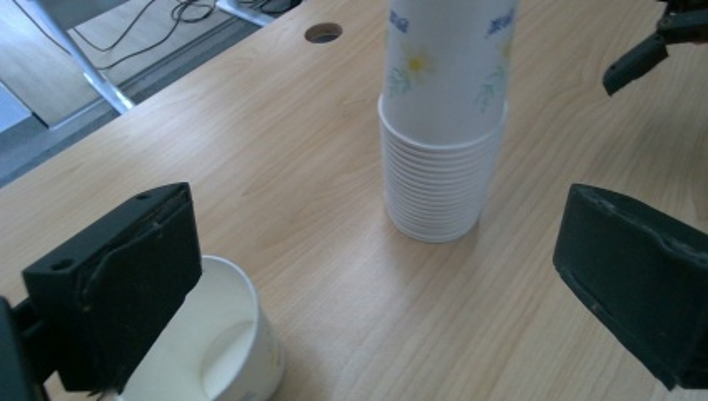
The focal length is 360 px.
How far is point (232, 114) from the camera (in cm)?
38.2
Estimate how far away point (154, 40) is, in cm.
167.8
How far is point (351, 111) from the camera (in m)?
0.36
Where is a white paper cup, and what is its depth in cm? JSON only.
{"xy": [214, 358], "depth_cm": 23.6}
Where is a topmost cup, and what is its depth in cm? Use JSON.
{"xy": [448, 45], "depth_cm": 15.1}
